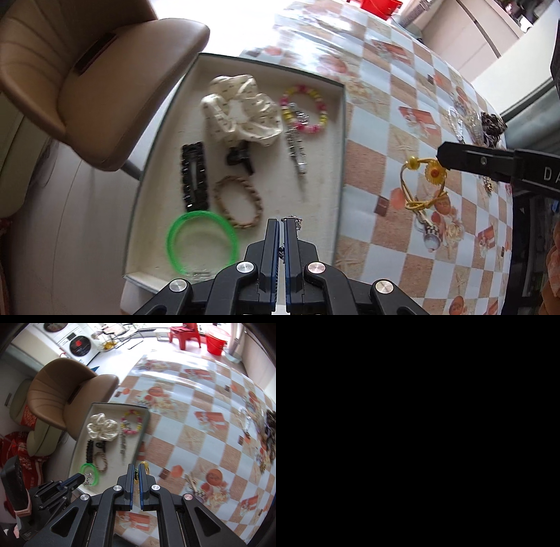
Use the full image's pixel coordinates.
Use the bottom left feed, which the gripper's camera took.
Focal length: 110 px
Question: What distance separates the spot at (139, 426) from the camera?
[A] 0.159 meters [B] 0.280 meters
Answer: [B]

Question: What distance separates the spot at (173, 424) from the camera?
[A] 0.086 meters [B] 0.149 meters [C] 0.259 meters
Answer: [C]

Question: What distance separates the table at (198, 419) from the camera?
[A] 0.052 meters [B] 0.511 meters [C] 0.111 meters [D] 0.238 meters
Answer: [D]

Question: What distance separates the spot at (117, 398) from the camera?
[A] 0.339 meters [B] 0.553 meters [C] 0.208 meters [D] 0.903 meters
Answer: [A]

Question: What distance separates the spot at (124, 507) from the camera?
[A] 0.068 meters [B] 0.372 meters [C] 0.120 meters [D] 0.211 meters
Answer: [A]

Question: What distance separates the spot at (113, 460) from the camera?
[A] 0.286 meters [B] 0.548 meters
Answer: [A]

